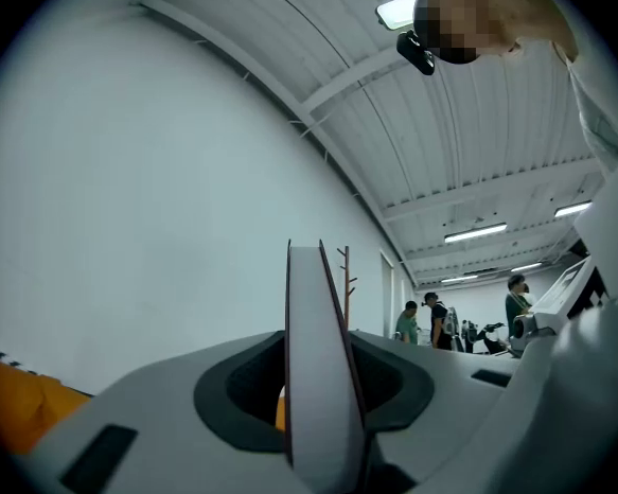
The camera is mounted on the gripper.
Q1. Can you estimate how far the spot at <237, 290> is from the spot at <295, 242> (inches)?
A1. 20.0

Q2. Can you estimate how far the spot at <240, 303> is from the spot at <177, 203> (inches)?
A2. 21.0

Q3. Can you estimate how far the spot at <310, 116> is from the spot at <381, 214> (inches)?
A3. 68.8

Q4. What's the depth to the spot at <381, 214> (inches)?
A4. 94.4

Q5. Need depth of the spot at <400, 199> from the camera. Measure in inches.
A5. 90.1

Q6. What's farther from the viewpoint: the spot at <310, 116> or the spot at <295, 242>?
A6. spot at <310, 116>

Q7. Looking at this photo, what's the depth of the spot at <177, 203> (inches)?
A7. 22.3

Q8. What's the camera's distance to the spot at <240, 303> (inches)?
A8. 27.2

